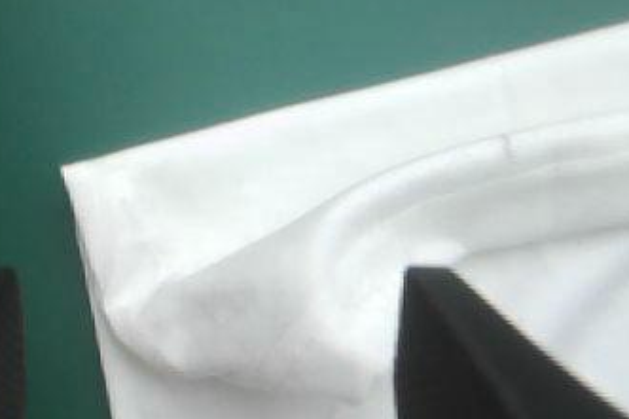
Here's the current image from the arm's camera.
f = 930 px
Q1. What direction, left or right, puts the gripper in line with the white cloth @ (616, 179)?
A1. right

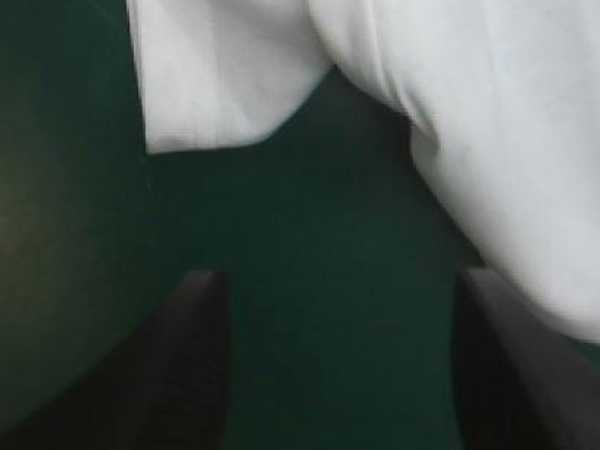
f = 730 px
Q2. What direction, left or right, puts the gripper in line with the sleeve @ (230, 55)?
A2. left

